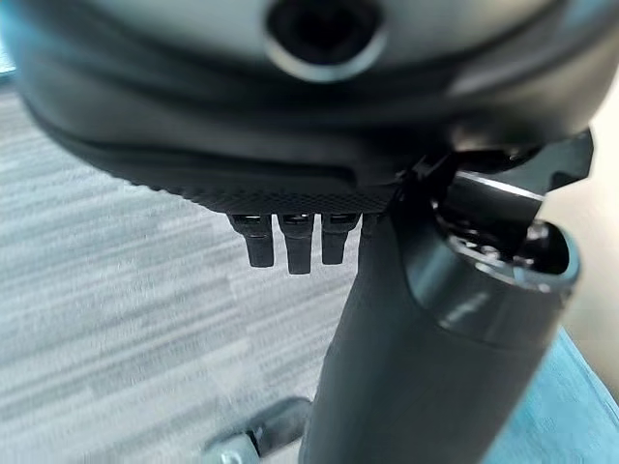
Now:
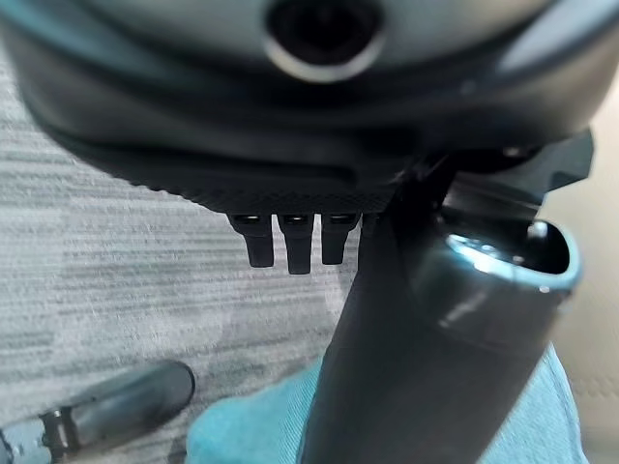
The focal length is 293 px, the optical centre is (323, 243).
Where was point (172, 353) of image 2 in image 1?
hidden
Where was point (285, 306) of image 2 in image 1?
hidden
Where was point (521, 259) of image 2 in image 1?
on the gripper
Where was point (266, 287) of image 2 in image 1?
hidden
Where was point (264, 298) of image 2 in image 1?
hidden
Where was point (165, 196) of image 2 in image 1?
[318, 273]
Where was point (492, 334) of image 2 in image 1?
on the gripper
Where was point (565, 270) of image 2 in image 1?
on the gripper
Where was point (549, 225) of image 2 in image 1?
on the gripper
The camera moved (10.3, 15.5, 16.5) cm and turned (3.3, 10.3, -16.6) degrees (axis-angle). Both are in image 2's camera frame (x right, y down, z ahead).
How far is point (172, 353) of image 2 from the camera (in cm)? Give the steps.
Same point in image 1: hidden, so can't triangulate
Depth ≈ 42.3 cm
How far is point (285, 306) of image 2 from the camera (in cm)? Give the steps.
Same point in image 1: hidden, so can't triangulate
Depth ≈ 49.1 cm
